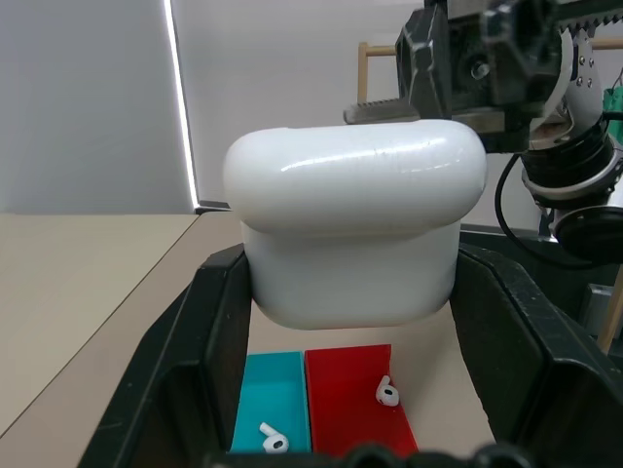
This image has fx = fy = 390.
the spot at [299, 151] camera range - 7.3 cm
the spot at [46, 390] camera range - 33.8 cm
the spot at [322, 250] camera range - 8.5 cm
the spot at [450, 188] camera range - 7.1 cm
